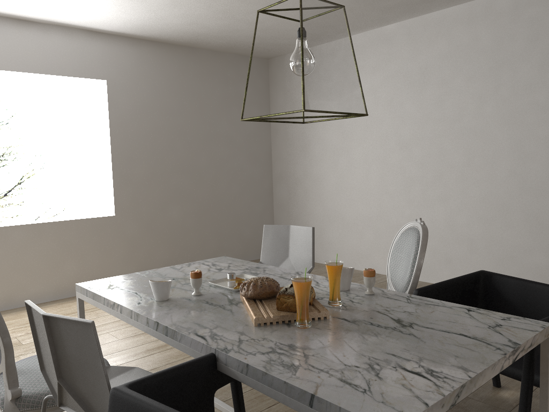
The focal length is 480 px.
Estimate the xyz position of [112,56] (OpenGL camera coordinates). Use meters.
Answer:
(-1.51, 1.39, -4.43)

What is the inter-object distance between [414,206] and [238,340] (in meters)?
3.26

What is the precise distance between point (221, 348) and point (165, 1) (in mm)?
3035

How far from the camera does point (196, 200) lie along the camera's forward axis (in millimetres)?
5103

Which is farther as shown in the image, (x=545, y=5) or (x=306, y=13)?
(x=545, y=5)

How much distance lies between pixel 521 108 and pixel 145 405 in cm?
355

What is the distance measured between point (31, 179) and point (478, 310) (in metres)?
4.06

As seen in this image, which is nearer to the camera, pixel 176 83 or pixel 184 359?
pixel 184 359

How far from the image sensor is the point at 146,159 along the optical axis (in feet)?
15.4

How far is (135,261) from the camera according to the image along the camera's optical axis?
15.3 ft

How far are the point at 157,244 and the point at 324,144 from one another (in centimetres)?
205

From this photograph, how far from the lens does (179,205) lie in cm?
497

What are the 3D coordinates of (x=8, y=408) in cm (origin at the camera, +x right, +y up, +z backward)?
(-88, -67, -158)

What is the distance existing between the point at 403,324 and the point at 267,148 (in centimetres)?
435

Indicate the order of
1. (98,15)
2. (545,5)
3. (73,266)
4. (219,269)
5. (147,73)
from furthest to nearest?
(147,73), (73,266), (98,15), (545,5), (219,269)

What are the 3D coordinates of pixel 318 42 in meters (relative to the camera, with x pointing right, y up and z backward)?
(0.14, 0.51, -1.47)

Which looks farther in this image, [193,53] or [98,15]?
[193,53]

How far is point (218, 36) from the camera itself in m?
4.60

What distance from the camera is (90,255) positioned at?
14.3ft

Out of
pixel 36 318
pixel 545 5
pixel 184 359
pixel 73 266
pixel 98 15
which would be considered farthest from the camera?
pixel 73 266

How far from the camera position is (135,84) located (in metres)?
4.59

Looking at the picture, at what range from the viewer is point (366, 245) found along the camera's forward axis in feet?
15.8

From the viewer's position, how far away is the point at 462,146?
3982 mm
